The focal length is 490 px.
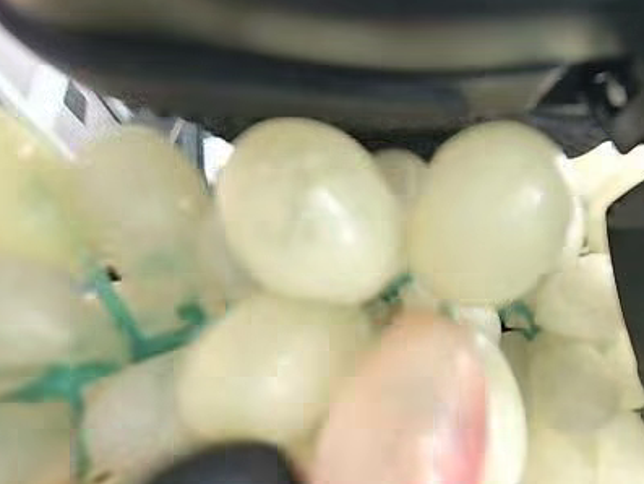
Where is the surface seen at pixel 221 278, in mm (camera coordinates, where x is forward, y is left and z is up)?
(83, 16, -6)

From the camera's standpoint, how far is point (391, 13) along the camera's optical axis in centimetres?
5.3

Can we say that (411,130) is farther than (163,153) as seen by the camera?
No

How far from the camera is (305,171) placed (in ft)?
0.218

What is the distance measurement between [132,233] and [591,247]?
7.9 centimetres

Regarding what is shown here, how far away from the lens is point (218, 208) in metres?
0.076

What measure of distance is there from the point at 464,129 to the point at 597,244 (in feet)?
0.122

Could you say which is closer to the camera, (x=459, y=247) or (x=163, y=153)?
(x=459, y=247)

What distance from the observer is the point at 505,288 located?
0.069 m

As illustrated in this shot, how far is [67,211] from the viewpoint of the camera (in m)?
0.087

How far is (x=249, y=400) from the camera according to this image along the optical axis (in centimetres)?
6.6

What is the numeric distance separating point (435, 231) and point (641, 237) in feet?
0.091

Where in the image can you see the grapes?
[347,218]

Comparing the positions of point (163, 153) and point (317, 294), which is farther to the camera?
point (163, 153)

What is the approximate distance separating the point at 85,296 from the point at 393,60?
0.060 m

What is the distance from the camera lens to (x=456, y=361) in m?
0.067

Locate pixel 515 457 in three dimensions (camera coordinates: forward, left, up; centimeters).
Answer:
(7.4, -3.2, -3.5)

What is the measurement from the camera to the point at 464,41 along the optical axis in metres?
0.053
